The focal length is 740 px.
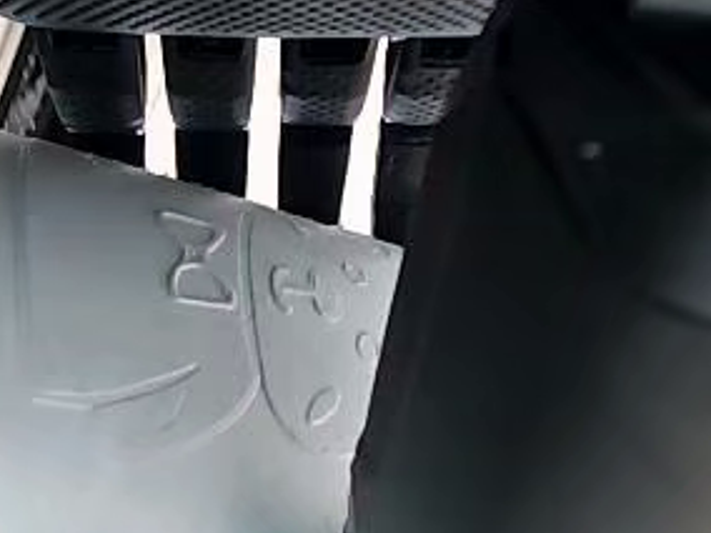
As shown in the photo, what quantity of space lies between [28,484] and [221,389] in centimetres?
2.5

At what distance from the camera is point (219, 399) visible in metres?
0.092

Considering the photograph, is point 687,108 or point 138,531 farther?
point 138,531

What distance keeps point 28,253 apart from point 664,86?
0.067m

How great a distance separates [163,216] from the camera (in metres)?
0.095

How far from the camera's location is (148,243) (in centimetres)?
9.3

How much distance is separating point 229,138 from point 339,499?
71 millimetres

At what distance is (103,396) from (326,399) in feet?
0.098

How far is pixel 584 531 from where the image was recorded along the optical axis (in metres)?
0.056

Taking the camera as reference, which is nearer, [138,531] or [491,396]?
[491,396]

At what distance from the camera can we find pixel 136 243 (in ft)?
0.301

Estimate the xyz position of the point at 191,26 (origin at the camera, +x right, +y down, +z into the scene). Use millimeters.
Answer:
(-20, -30, 89)

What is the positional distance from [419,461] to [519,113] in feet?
0.099

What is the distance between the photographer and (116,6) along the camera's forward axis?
0.273 ft

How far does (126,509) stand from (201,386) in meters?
0.017

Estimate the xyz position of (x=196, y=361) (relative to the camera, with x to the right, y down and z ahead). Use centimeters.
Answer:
(-2.0, 1.2, 9.2)

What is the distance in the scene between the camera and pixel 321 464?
0.096 m

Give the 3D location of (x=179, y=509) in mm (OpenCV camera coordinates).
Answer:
(-21, 29, 88)

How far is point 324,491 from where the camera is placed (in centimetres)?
9.5

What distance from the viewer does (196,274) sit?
0.313ft
